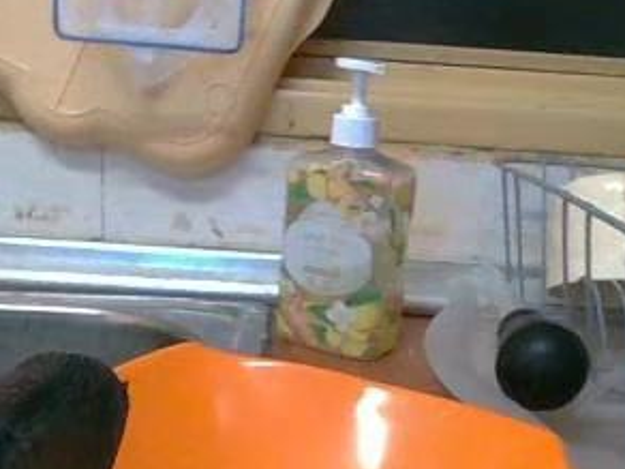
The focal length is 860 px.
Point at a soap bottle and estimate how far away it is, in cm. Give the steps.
Pixel: (352, 195)
Edge pixels: (338, 354), (360, 60)
Apparent span = sqrt((360 - 338)**2 + (354 - 60)**2) = 295 px
Physical span ~ 17.8 cm
Distance from the camera = focal length * physical span / apparent span = 860 * 17.8 / 295 = 51.9 cm
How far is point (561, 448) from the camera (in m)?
0.301
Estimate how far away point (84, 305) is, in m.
0.584
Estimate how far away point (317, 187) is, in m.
0.521
